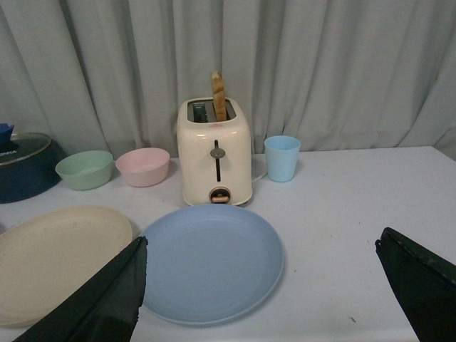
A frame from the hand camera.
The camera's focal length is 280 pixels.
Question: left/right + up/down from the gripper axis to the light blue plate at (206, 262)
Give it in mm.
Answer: That's 41 millimetres left and 262 millimetres down.

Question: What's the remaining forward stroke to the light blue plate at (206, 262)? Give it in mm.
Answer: Around 230 millimetres to go.

